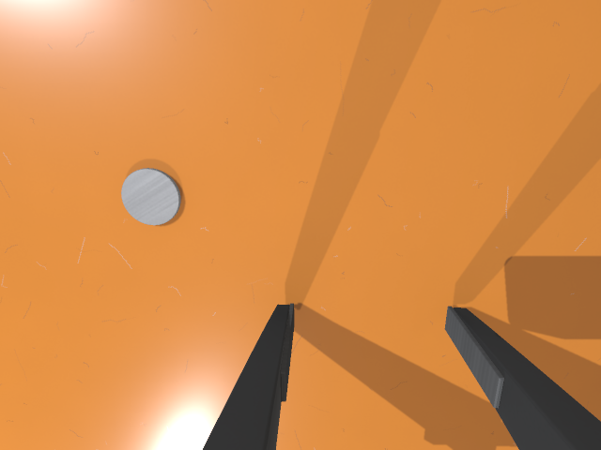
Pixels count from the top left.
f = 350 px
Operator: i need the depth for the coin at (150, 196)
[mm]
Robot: ~124 millimetres
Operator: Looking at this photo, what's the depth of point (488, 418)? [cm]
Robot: ~15.3 centimetres
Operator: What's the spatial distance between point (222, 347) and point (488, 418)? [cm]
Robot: ~12.0 centimetres
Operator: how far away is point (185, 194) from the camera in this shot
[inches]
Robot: ~4.9 inches
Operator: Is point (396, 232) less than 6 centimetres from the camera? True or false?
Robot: false
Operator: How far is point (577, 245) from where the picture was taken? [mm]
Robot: ~128 millimetres
